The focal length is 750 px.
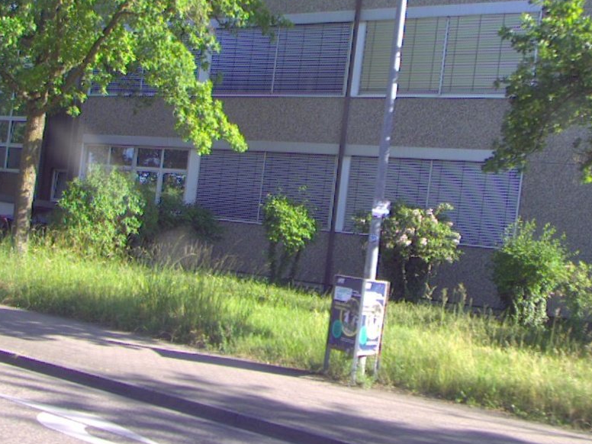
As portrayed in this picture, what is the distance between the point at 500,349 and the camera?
39.9 ft

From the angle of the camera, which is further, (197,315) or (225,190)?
(225,190)

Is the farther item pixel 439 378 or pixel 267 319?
pixel 267 319

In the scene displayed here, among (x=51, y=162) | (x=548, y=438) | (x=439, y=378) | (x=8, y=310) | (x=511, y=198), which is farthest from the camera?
(x=51, y=162)

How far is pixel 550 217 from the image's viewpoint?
1901 cm

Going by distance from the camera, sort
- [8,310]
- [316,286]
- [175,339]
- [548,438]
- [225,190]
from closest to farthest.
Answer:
[548,438] < [175,339] < [8,310] < [316,286] < [225,190]

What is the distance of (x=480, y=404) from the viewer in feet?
29.0

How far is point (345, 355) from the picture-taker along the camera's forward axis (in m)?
9.33

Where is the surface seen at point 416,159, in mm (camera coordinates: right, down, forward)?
(3288, -1621, 20793)

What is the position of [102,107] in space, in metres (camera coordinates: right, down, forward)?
(-6.80, -3.84, 26.39)

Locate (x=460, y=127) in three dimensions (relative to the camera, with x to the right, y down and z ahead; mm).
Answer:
(4337, -2407, 20276)

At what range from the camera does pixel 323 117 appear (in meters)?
22.2

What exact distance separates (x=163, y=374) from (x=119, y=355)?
1161 mm

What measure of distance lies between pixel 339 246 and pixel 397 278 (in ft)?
12.3

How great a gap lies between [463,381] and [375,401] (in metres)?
1.43

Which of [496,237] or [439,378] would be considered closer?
[439,378]

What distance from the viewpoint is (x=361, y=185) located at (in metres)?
21.5

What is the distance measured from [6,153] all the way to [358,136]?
14607 millimetres

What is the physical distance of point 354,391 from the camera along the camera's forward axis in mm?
8699

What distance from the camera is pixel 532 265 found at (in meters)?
16.4

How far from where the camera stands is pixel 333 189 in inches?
865

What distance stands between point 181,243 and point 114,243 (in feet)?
8.78

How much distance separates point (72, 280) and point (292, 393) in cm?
586
